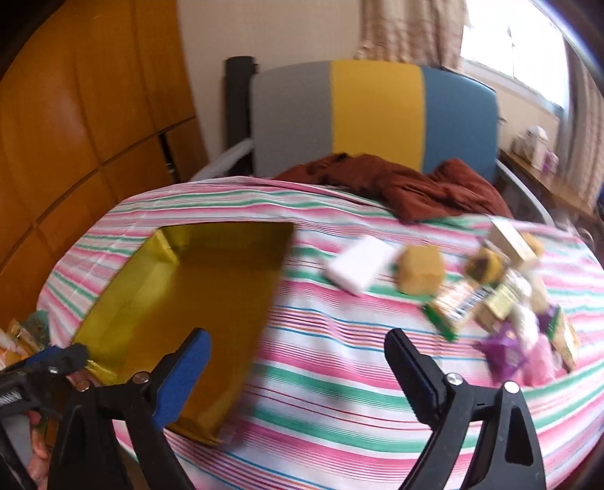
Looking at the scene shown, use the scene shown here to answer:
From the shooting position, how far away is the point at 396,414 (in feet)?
0.53

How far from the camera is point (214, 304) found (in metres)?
0.29

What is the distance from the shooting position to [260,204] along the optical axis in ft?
1.49

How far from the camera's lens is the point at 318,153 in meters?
0.91

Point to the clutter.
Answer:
(23, 339)

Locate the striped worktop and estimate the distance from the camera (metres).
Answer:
[340,377], 0.198 metres

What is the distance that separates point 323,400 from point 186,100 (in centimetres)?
155.6

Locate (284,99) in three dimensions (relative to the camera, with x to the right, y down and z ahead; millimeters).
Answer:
(-54, -710, 822)

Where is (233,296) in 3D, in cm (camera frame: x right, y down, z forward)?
(-8.2, 4.4, 29.2)

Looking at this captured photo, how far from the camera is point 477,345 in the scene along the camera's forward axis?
195mm

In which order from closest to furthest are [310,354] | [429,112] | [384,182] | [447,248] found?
[310,354], [447,248], [384,182], [429,112]

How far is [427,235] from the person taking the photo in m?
0.34

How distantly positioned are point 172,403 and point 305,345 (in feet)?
0.57

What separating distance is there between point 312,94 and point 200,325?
3.125 feet

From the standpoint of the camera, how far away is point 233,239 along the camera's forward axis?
0.35m

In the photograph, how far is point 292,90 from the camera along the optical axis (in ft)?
2.60

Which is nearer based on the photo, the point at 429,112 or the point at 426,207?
the point at 426,207

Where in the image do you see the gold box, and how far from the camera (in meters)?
(181, 309), 0.285 meters

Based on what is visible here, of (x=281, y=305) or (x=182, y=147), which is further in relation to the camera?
(x=182, y=147)

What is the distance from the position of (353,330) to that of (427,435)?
5.50 inches
